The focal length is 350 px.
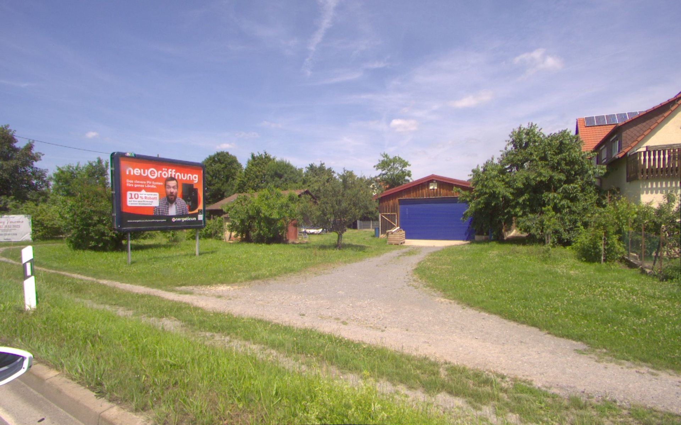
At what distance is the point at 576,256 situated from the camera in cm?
1452

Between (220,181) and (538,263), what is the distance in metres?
53.3

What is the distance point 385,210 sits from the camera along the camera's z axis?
96.5ft

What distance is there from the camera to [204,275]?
36.1 feet

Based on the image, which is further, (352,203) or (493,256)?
(352,203)

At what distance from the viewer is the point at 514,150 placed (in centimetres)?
2080

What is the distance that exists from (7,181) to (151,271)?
26.3 meters

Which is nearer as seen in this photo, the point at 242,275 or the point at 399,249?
the point at 242,275

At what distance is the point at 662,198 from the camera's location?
583 inches

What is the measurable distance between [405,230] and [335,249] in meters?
11.8

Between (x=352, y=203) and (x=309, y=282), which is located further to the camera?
(x=352, y=203)

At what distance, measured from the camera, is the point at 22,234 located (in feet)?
79.9

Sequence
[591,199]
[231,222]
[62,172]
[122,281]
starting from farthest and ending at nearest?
[62,172] → [231,222] → [591,199] → [122,281]

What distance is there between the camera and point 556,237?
17.9 m

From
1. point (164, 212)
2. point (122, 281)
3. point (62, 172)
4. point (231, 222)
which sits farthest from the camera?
point (62, 172)

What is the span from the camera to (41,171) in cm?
2929

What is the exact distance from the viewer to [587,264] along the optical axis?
12.4 metres

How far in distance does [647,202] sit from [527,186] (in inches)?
207

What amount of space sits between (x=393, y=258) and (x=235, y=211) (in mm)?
10344

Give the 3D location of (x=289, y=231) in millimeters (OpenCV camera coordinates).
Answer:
(-3658, 831, 25009)

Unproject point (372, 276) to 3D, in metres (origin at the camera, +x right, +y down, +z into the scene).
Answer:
(1.07, 1.85, 11.78)

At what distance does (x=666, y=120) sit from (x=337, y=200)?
52.1 feet

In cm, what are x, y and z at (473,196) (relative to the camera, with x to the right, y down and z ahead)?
(833, -139, 2186)
